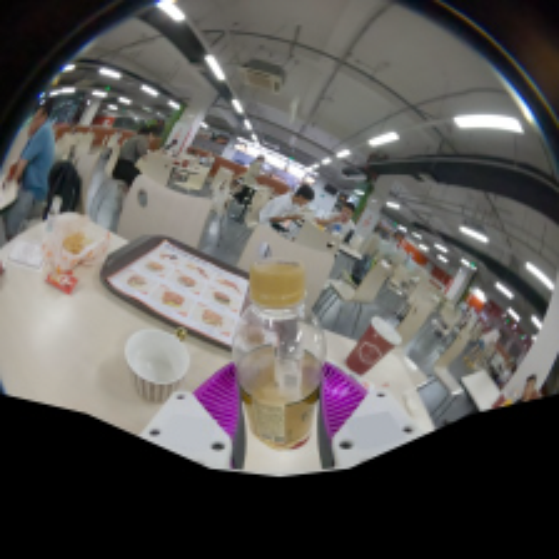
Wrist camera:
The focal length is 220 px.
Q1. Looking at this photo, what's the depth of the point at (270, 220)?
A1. 2357 millimetres

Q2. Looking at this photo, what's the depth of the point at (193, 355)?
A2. 303 millimetres

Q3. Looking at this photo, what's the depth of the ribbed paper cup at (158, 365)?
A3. 248 millimetres

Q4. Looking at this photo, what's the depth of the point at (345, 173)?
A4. 6566 millimetres

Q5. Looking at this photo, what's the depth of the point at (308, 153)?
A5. 6457 millimetres

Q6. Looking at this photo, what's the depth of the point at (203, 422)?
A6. 69 millimetres

